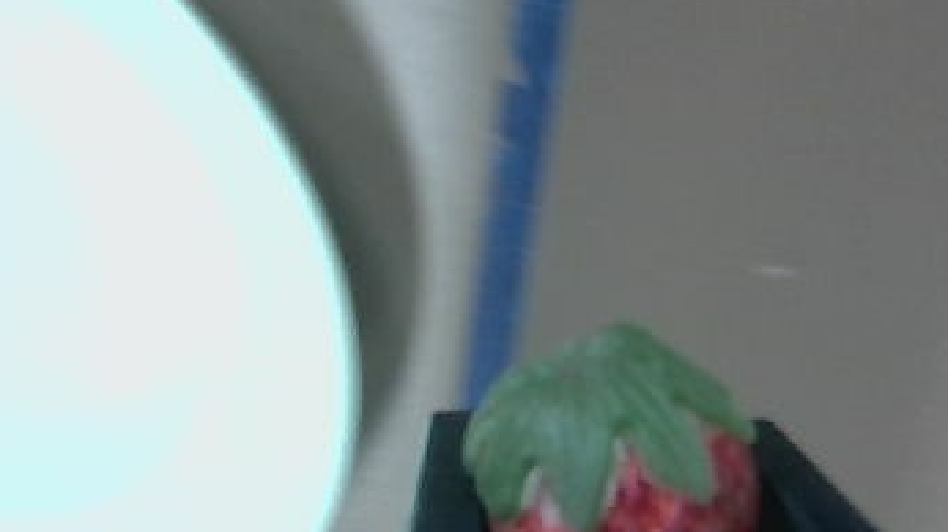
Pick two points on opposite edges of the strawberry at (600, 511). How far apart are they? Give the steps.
Physical size: about 2.8 cm
Edge pixels: (486, 511), (757, 511)
Size in pixels = 757 - 486 = 271 px
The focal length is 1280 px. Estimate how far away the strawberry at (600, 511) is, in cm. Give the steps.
Distance = focal length * physical size / size in pixels = 1280 * 2.8 / 271 = 13.2 cm
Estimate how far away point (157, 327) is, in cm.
25.5
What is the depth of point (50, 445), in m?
0.273
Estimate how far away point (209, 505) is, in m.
0.264
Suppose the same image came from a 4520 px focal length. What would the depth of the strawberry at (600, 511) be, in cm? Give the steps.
Distance = focal length * physical size / size in pixels = 4520 * 2.8 / 271 = 46.7 cm
